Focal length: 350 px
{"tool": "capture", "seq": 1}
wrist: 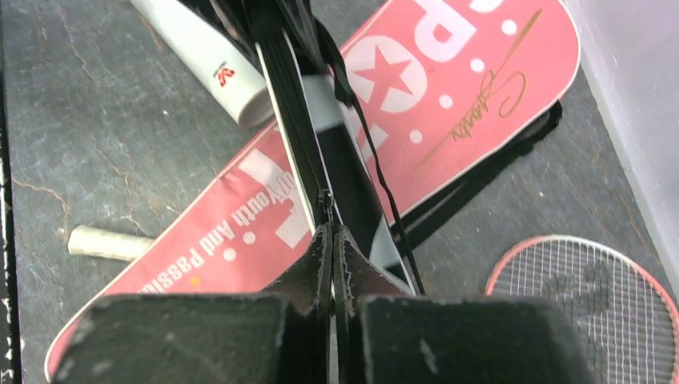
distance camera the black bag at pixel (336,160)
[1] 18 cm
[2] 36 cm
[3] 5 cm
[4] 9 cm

[1]

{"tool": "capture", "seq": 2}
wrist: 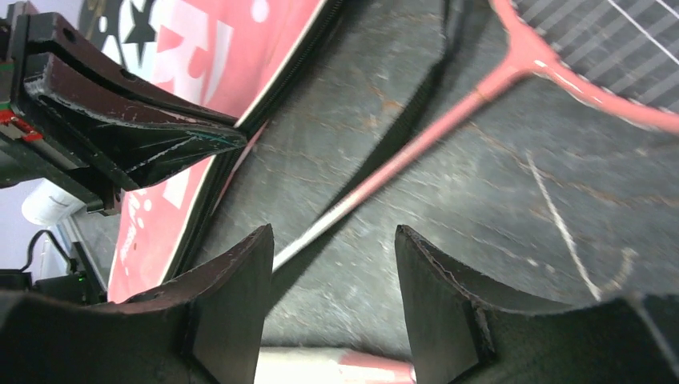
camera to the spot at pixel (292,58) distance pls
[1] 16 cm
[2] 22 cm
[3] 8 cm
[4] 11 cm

[2]

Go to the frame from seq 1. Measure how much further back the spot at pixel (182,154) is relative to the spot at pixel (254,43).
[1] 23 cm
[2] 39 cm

[1]

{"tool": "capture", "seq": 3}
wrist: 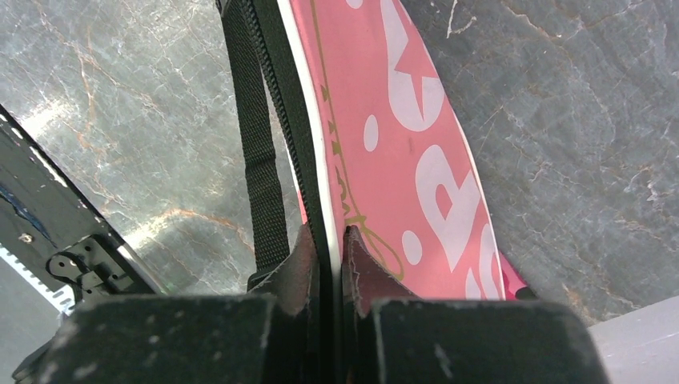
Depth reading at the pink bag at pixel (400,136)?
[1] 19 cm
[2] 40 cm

[1]

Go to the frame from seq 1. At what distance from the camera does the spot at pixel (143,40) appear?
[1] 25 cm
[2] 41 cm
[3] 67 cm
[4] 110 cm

[2]

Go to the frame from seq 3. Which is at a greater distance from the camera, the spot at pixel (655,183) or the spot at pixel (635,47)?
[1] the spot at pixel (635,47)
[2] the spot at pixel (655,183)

[2]

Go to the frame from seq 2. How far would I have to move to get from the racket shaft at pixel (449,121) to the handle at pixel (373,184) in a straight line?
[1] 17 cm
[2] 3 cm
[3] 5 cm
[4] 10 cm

[3]

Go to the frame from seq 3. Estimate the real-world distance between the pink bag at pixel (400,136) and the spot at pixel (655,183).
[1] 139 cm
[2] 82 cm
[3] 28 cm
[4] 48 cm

[3]

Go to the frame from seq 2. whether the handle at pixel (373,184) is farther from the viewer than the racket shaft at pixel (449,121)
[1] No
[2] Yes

[2]

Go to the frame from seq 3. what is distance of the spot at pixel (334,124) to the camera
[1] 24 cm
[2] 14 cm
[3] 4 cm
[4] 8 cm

[2]

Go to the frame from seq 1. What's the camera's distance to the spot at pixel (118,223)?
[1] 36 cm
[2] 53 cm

[1]

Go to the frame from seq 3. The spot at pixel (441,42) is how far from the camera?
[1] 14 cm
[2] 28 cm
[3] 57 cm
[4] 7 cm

[2]

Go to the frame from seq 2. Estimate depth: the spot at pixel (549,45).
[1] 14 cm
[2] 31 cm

[1]

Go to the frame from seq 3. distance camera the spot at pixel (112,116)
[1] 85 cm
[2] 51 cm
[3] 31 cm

[3]

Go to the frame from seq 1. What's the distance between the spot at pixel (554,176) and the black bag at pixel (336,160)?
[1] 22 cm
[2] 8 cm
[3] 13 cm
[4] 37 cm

[4]

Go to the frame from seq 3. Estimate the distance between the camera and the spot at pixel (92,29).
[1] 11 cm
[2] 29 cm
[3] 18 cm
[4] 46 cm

[2]

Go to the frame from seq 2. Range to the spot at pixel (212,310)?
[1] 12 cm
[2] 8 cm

[2]

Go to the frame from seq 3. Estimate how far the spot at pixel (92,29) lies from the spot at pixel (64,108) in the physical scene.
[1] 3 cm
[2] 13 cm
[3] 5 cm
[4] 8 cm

[4]

